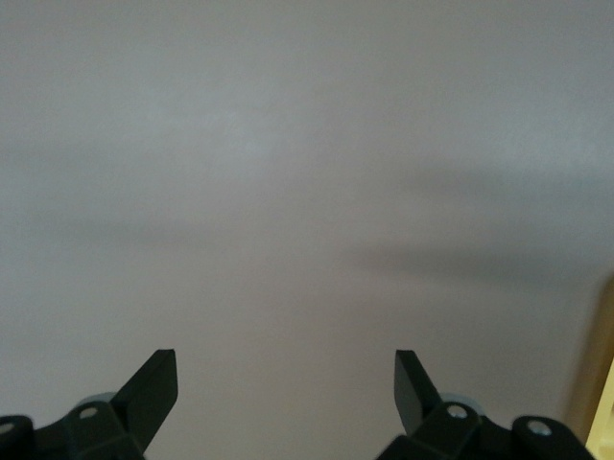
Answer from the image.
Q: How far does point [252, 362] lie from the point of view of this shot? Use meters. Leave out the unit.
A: 0.488
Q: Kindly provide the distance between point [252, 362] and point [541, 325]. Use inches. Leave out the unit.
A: 14.1
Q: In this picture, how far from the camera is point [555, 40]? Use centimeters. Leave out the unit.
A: 37.7
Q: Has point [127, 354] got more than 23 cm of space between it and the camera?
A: yep
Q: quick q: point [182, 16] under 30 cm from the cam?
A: nope
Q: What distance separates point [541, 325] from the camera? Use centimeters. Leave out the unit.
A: 43.4
